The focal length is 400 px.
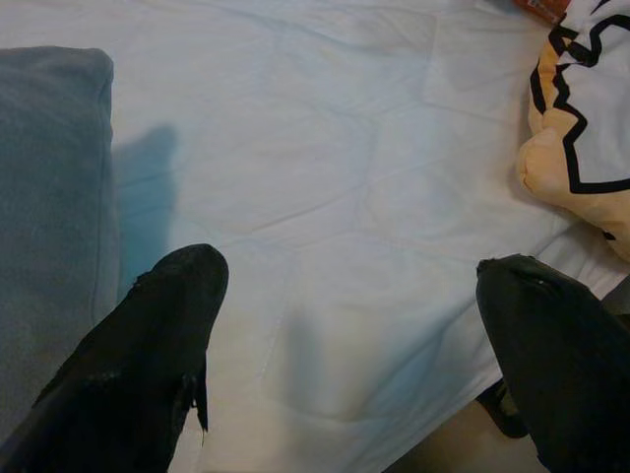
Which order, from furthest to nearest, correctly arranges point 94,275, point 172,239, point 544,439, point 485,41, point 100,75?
point 485,41
point 172,239
point 100,75
point 94,275
point 544,439

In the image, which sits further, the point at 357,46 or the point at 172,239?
the point at 357,46

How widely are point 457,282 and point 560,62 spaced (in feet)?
0.484

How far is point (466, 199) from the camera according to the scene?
26.2cm

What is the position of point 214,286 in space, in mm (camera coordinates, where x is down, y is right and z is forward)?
(11, -24, 95)

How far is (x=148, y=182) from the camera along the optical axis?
0.277 metres

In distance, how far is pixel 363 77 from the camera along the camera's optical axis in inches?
11.90

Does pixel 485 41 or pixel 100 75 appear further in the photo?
pixel 485 41

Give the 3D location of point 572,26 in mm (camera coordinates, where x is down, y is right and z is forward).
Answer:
(-132, 155, 242)

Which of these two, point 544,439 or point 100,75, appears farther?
point 100,75

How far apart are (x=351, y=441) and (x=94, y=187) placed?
20.1 centimetres

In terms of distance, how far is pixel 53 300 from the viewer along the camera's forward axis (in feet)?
0.526

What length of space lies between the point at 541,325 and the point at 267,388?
181mm

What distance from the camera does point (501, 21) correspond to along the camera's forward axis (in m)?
0.315

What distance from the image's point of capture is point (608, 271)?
0.288m

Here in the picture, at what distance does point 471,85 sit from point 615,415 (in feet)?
0.923

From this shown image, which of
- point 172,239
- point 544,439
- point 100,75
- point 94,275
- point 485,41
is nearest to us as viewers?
point 544,439

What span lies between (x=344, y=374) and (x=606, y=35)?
249 mm

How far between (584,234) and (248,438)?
0.813 ft

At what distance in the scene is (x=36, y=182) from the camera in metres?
0.167

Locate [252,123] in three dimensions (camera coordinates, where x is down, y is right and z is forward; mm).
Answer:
(-86, -47, 292)

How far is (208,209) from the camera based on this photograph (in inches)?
10.56

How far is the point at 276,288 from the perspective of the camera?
246 mm
